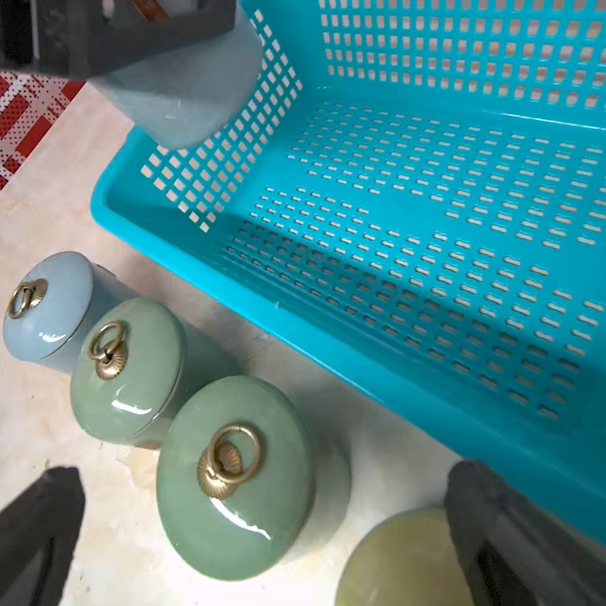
1. The grey-blue tea canister at pixel (187,89): still ahead of the fingertips after they advance 8 centimeters in the direction they face? Answer in JSON.
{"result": true}
2. Test item: indicate whether the grey-blue tea canister at pixel (187,89) is located left or right of the gripper. Answer in JSON.
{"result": "left"}
